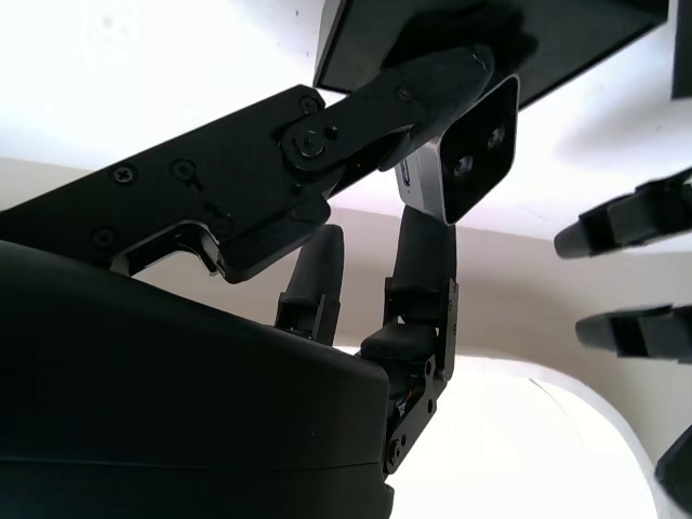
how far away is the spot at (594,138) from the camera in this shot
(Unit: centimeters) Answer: 29.2 cm
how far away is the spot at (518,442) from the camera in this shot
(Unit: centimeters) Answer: 104.7 cm
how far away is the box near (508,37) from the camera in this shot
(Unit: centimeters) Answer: 12.8 cm
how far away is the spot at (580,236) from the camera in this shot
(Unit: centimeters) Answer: 23.3 cm
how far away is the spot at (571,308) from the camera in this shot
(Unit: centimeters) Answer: 109.3 cm
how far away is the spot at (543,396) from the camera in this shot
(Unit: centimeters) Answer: 106.5 cm
